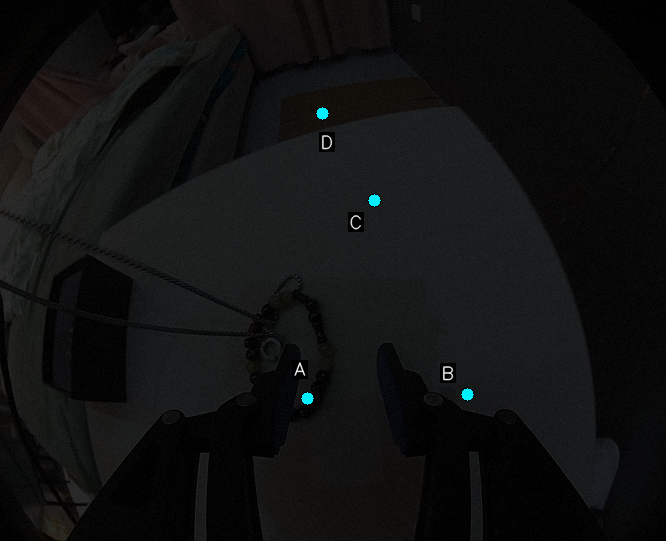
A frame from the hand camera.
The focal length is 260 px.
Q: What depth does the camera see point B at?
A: 11.3 cm.
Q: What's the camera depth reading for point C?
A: 16.0 cm.
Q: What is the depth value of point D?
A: 86.9 cm.
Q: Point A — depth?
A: 12.7 cm.
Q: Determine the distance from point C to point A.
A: 12.6 cm.
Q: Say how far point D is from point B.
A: 107.9 cm.
